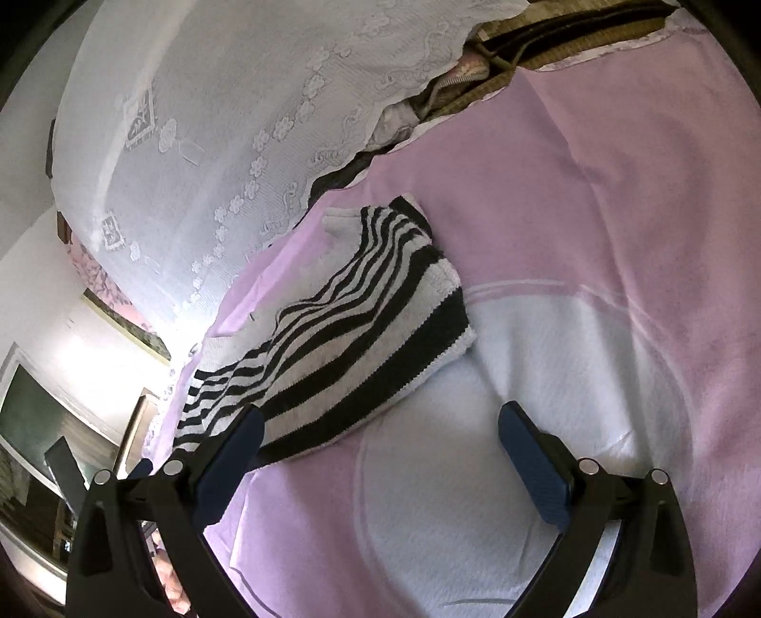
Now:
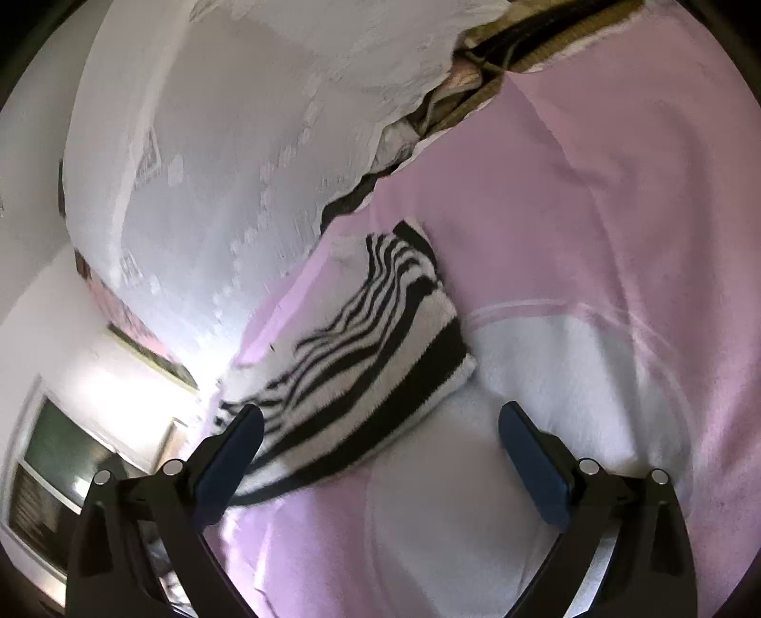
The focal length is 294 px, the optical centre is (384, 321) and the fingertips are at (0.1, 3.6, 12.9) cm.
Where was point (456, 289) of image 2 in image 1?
[454, 265]
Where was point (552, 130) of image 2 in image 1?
[559, 126]
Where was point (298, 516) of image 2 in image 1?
[278, 489]
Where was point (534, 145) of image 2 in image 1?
[539, 138]
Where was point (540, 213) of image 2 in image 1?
[540, 202]
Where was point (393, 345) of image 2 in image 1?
[392, 311]
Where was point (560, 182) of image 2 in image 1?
[561, 175]
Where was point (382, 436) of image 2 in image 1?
[376, 404]
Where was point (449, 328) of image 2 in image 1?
[453, 296]
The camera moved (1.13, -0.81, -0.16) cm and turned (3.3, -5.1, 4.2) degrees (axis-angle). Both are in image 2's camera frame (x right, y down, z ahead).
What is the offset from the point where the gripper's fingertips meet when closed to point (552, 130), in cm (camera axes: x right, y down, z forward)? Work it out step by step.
In image 1: (559, 126)
Lens distortion: too large to triangulate
Depth by eye ≈ 15.0 cm
Right of the camera ≈ 12.0 cm
Down from the camera ≈ -13.6 cm
From the fingertips = (right, down, depth) - fingertips = (12.0, -13.6, 15.0) - (0.1, 3.6, 12.9) = (11.9, -17.2, 2.1) cm
Between the fingers? no
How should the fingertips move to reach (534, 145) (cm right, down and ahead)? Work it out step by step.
In image 1: (539, 138)
Lens distortion: too large to triangulate
Depth by eye ≈ 16.5 cm
Right of the camera ≈ 11.0 cm
Down from the camera ≈ -12.9 cm
From the fingertips = (right, down, depth) - fingertips = (11.0, -12.9, 16.5) - (0.1, 3.6, 12.9) = (10.9, -16.5, 3.6) cm
Between the fingers? no
